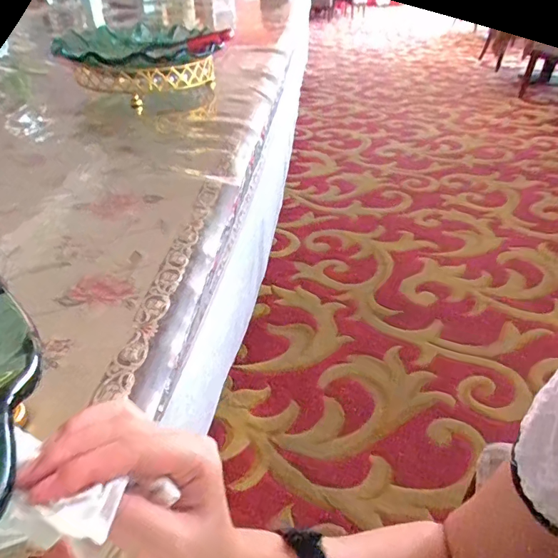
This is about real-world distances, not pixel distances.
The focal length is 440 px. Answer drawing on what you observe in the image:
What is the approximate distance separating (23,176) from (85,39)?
0.621m

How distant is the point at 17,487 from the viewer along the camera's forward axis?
7.35 inches

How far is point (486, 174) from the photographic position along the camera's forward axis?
8.214ft

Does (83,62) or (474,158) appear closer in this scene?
(83,62)

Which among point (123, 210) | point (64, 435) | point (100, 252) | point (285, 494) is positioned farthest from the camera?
point (285, 494)

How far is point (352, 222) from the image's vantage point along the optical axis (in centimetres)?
238.8

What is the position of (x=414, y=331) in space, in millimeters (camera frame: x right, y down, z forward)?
(470, 182, 1532)

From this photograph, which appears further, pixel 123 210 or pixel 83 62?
pixel 83 62

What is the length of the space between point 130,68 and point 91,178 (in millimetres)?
376

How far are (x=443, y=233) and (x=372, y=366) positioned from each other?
1.048 metres

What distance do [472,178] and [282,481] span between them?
6.774 feet

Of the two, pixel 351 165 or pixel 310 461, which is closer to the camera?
pixel 310 461

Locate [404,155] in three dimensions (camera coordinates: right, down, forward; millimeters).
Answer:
(781, -767, 2733)

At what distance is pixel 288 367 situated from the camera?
1438 millimetres

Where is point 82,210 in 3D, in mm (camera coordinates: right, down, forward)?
(-251, -88, 564)

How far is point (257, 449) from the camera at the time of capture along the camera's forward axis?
1.140 metres

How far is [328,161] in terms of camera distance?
2.808m

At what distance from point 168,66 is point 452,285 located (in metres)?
1.243

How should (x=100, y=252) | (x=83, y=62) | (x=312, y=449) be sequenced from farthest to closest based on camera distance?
(x=312, y=449), (x=83, y=62), (x=100, y=252)

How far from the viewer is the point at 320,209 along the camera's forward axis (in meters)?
2.315

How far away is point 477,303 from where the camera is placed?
63.39 inches

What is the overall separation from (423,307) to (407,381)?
1.202ft

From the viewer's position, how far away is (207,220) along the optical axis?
554 mm
